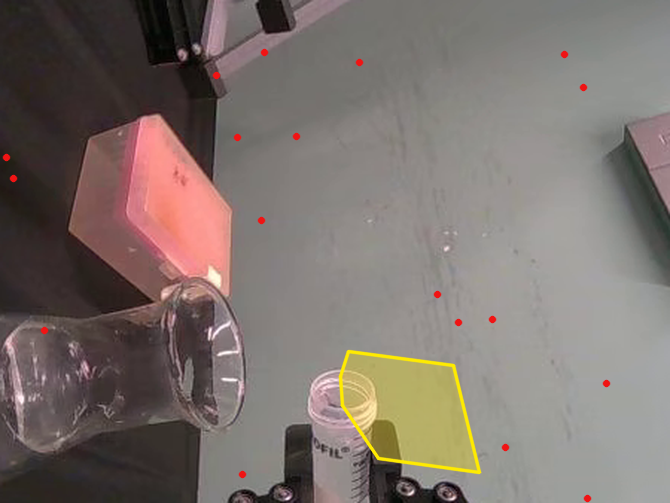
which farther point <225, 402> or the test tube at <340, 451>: point <225, 402>
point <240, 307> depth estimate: 914 mm
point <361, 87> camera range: 1055 mm
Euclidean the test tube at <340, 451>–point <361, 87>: 973 mm
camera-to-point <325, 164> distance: 995 mm
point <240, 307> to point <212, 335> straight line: 742 mm
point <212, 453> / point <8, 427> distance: 702 mm
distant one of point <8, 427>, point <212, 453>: point <212, 453>
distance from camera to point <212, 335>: 183 mm
